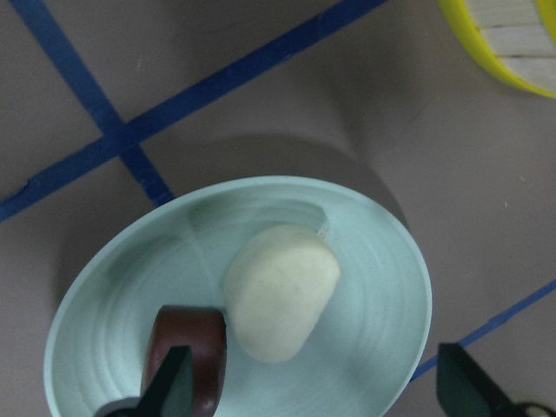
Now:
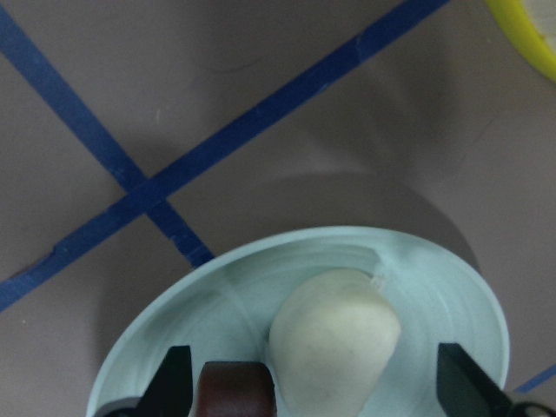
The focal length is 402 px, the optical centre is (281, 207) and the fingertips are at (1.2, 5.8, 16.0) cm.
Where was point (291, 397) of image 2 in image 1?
[241, 328]
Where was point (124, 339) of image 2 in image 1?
[89, 269]
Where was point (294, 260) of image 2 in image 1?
[252, 212]
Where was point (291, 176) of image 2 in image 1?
[253, 134]
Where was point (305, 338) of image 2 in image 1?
[258, 274]
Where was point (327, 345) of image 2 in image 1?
[276, 281]
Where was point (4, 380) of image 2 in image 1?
out of view
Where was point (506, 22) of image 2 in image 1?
[448, 13]
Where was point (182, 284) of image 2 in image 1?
[148, 217]
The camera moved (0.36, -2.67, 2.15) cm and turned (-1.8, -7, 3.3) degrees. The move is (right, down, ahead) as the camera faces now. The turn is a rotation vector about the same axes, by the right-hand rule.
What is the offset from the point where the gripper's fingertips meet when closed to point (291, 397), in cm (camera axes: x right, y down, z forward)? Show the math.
In image 1: (241, 328)
Lens distortion: small
Corrected for the turn = (241, 328) rotated by (1.8, 7, -3.3) degrees = (297, 315)
Shift in y = 315 - 397 = -82 px
Pixels from centre = 315 - 207 = 108 px
Depth = (focal length × move down - pixels from centre × move ahead) / shift = (402 × (-2.67) - 108 × 2.15) / (-82) = (-1073.34 - 232.2) / (-82) = -1305.54 / (-82) = 15.9 cm
Right of the camera = (x - centre x) × depth / focal length = (291 - 281) × 15.9 / 402 = 0.4 cm
Down from the camera = (y - centre y) × depth / focal length = (397 - 207) × 15.9 / 402 = 7.5 cm
Offset = (right, down, depth) - fingertips = (0.4, 7.5, 15.9) - (1.2, 5.8, 16.0) = (-0.8, 1.7, -0.1) cm
If I closed now, would that point be between the fingertips? maybe
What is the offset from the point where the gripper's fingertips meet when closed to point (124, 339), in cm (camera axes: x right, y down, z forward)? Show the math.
In image 1: (89, 269)
Lens distortion: small
Corrected for the turn = (89, 269) rotated by (1.8, 7, -3.3) degrees = (150, 262)
Shift in y = 262 - 339 = -77 px
Pixels from centre = 262 - 207 = 55 px
Depth = (focal length × move down - pixels from centre × move ahead) / shift = (402 × (-2.67) - 55 × 2.15) / (-77) = (-1073.34 - 118.25) / (-77) = -1191.59 / (-77) = 15.5 cm
Right of the camera = (x - centre x) × depth / focal length = (124 - 281) × 15.5 / 402 = -6.1 cm
Down from the camera = (y - centre y) × depth / focal length = (339 - 207) × 15.5 / 402 = 5.1 cm
Offset = (right, down, depth) - fingertips = (-6.1, 5.1, 15.5) - (1.2, 5.8, 16.0) = (-7.3, -0.7, -0.5) cm
If I closed now, would that point be between the fingertips? no
